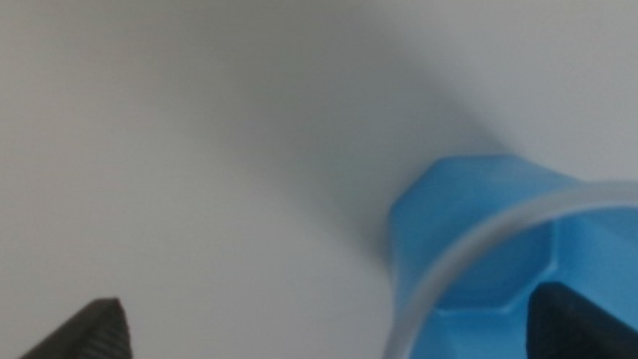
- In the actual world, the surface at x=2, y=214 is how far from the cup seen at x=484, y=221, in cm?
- 13.1 centimetres
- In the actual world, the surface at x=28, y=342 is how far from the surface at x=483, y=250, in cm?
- 13.1 centimetres
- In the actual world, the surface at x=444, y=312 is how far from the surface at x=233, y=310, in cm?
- 6.1 centimetres
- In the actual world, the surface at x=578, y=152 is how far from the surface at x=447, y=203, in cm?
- 3.8 centimetres
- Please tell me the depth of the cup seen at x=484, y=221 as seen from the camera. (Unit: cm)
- 17.8 centimetres
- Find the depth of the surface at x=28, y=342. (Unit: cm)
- 18.5 centimetres
